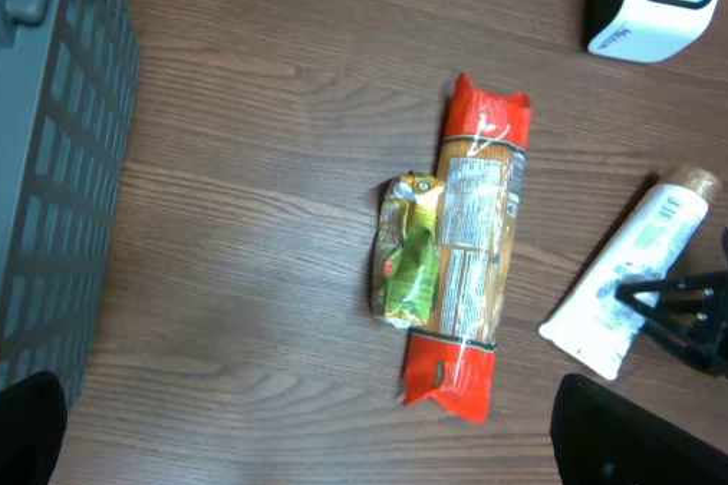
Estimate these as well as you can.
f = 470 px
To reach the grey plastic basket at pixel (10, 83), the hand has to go left.
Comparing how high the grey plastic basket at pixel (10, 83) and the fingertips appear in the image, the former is higher.
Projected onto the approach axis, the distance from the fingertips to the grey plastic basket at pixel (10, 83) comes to 11.9 cm.
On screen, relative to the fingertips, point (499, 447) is lower.
